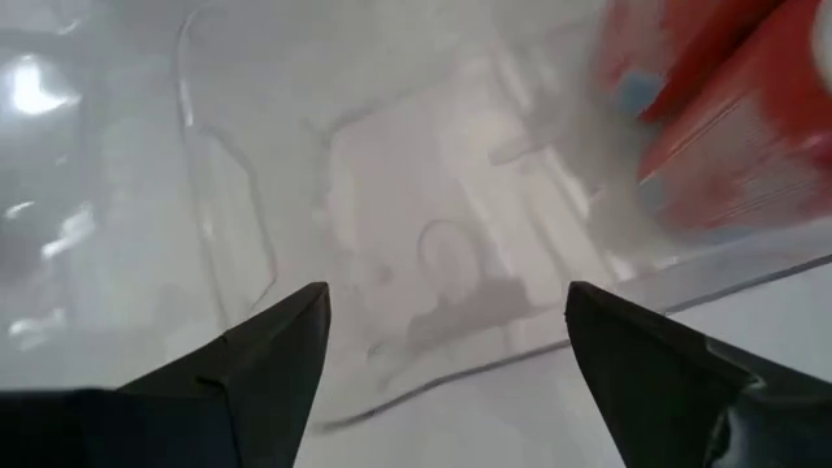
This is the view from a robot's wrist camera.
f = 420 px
Right now, the red aluminium soda can located at column 735, row 170 is 109 mm from the gripper tips.
